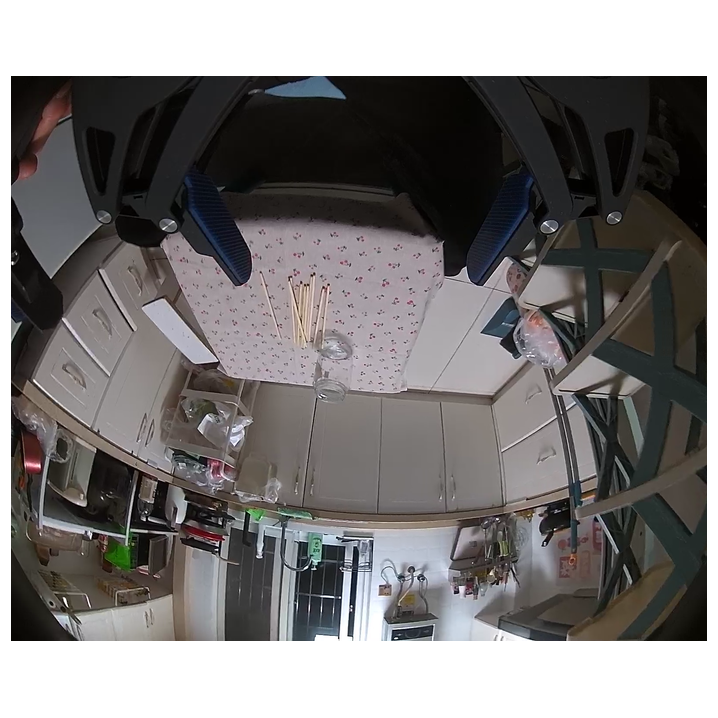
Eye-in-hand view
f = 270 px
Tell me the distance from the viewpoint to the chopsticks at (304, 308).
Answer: 52.6 cm
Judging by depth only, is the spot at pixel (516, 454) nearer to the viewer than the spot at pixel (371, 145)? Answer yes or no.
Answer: No
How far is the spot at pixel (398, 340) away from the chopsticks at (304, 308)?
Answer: 21.4 cm
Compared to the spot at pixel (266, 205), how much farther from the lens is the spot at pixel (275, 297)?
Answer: 12.4 cm
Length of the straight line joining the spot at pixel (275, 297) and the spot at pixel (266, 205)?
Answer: 18.7 cm
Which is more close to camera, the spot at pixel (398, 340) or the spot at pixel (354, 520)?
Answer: The spot at pixel (398, 340)
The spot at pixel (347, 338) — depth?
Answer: 59.7 cm
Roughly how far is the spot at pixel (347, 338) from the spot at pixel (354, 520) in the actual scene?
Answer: 100.2 cm
